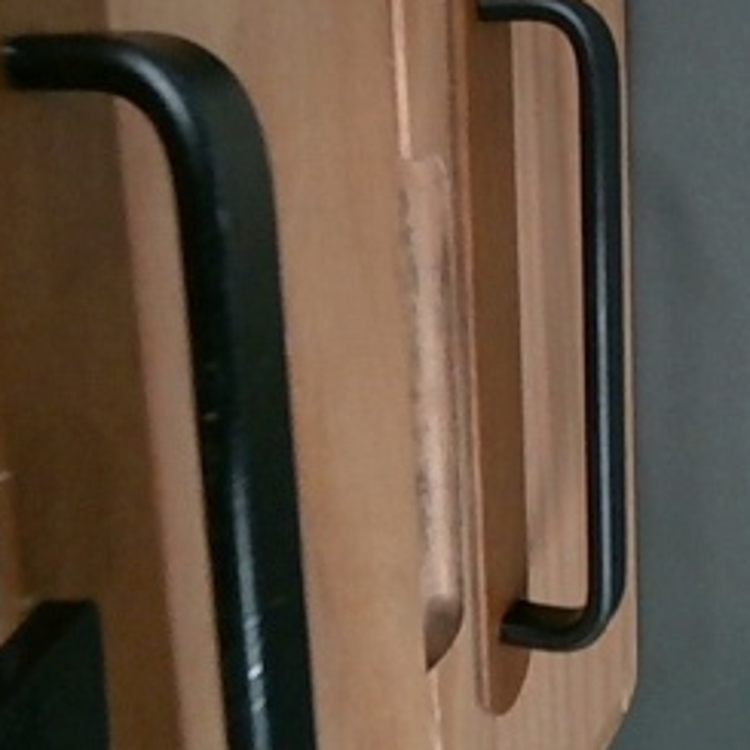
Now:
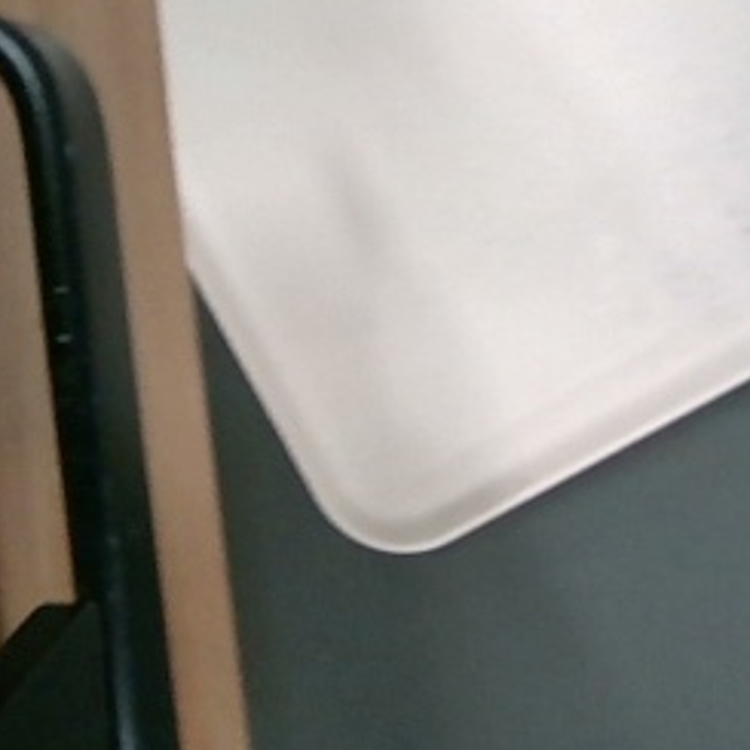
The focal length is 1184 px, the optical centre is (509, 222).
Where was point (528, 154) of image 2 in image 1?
out of view
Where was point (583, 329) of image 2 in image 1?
out of view
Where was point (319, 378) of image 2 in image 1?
out of view
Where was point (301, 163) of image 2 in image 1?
out of view
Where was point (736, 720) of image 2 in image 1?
out of view
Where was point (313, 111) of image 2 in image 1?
out of view
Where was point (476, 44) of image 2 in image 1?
out of view
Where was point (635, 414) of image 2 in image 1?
out of view
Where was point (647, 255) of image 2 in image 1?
out of view
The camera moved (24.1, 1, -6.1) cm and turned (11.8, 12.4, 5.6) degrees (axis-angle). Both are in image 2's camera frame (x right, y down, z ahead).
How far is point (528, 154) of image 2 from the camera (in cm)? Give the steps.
Match in image 1: out of view, so can't triangulate
Depth ≈ 42.3 cm
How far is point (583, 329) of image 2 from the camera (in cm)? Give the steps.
Match in image 1: out of view, so can't triangulate
Depth ≈ 42.1 cm
